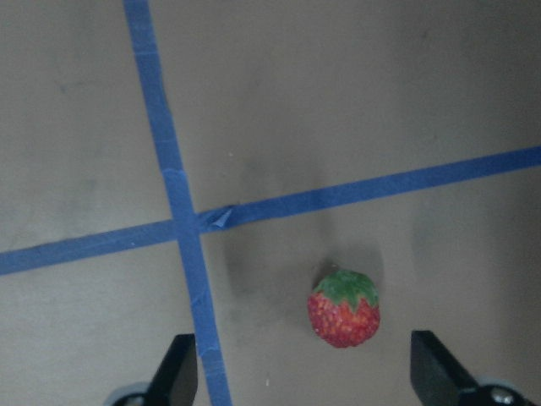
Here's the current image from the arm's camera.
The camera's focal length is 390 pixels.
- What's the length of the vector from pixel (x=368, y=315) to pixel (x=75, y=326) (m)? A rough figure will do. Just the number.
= 0.13
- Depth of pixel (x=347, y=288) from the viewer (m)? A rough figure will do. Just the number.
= 0.17
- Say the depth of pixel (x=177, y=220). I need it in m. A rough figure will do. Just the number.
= 0.18
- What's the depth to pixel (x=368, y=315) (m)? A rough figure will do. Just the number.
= 0.17
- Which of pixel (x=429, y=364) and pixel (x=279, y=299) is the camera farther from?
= pixel (x=279, y=299)
